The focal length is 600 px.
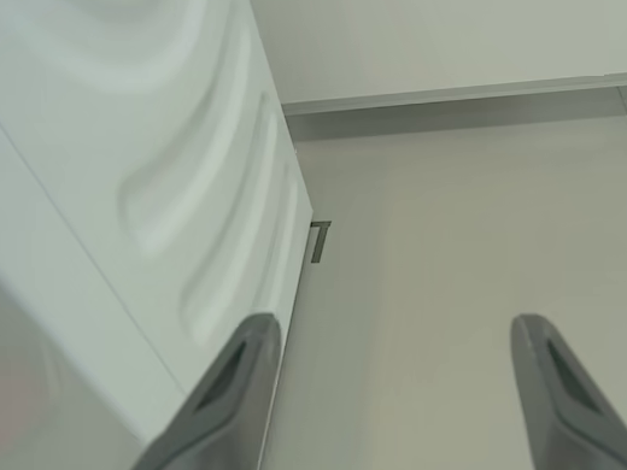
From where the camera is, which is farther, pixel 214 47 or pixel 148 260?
pixel 214 47

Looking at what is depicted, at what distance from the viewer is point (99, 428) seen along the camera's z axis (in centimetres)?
37.6

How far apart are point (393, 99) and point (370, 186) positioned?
5.63 inches

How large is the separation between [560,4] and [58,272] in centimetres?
76.7

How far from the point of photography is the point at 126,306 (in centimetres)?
38.1

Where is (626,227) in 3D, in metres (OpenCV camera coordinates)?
(0.399, -0.012, 0.743)

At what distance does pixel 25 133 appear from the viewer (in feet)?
1.041

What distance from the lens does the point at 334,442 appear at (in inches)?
23.32

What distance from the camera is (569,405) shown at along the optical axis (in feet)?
0.274

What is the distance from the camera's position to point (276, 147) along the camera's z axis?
748mm

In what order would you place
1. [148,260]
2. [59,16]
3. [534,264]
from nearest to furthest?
[59,16], [148,260], [534,264]

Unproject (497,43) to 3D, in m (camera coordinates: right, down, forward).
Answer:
(0.259, -0.273, 0.878)

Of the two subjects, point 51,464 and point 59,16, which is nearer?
point 59,16

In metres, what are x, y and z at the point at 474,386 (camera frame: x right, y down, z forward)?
(0.167, 0.161, 0.607)

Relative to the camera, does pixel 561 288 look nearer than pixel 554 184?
Yes

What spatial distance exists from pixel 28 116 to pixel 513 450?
479mm

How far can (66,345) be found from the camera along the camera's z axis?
32.4 centimetres

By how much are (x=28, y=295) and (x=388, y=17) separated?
0.709 meters

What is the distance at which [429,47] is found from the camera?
895 millimetres

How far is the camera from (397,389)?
24.69 inches

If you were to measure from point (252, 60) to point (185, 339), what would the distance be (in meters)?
0.363

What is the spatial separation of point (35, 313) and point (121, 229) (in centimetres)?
9.4

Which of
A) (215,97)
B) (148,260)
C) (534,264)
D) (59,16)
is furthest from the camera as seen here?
(534,264)
